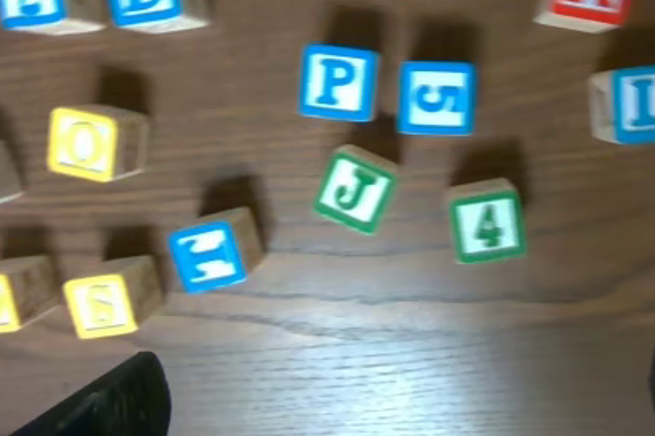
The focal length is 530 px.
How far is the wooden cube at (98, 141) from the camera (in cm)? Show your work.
Physical size ≈ 3.4 cm
Opposite edges: (95, 180), (101, 105)
Size in the image = sqrt((101 - 95)^2 + (180 - 105)^2) = 75 px
Distance from the camera = focal length * physical size / size in the image = 530 * 3.4 / 75 = 24.0 cm
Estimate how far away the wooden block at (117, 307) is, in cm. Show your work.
Physical size ≈ 3.5 cm
Opposite edges: (103, 264), (126, 332)
Size in the image = sqrt((126 - 103)^2 + (332 - 264)^2) = 72 px
Distance from the camera = focal length * physical size / size in the image = 530 * 3.5 / 72 = 25.8 cm
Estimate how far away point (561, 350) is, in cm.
26.9
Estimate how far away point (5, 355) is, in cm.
29.5
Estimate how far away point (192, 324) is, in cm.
28.3
